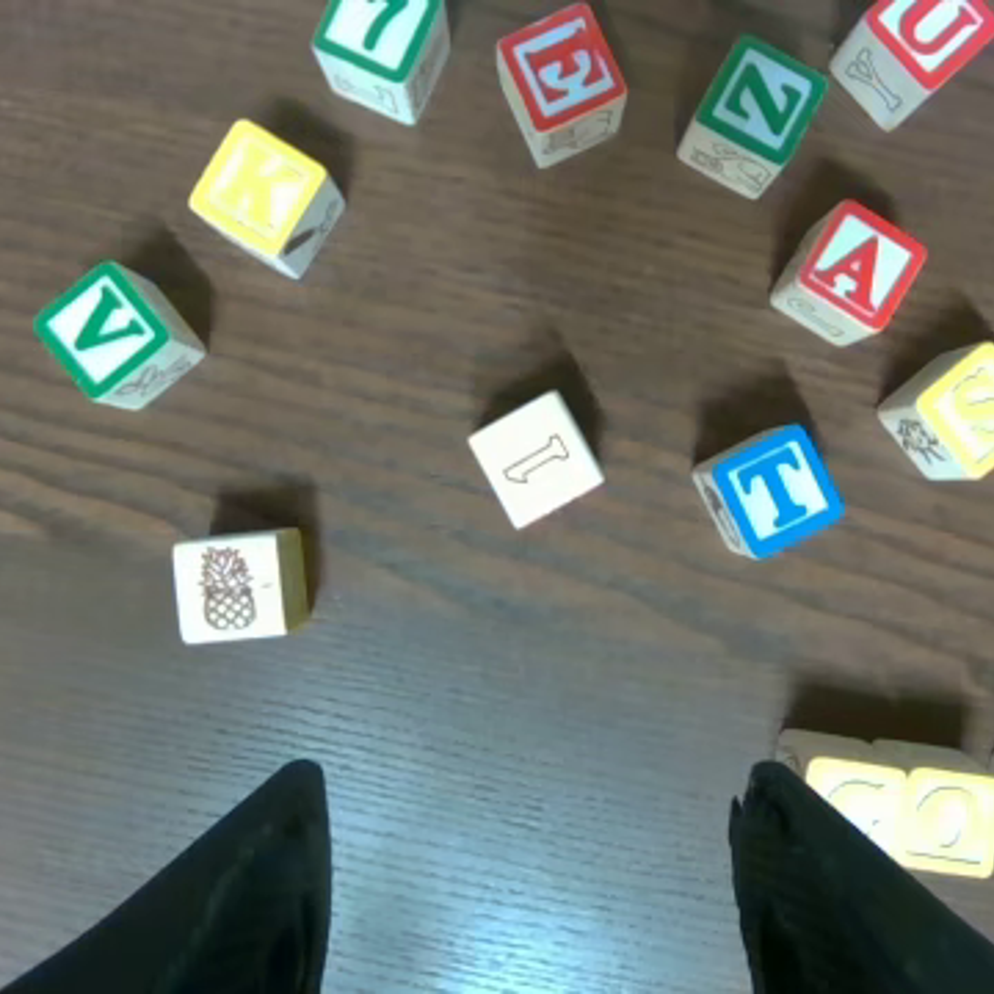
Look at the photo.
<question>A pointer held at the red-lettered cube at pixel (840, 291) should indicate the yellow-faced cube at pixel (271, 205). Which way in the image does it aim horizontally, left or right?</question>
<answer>Left</answer>
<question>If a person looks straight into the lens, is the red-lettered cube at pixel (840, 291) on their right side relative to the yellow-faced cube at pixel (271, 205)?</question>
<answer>No</answer>
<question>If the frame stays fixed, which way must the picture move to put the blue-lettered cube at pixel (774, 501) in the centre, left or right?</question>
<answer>Left</answer>
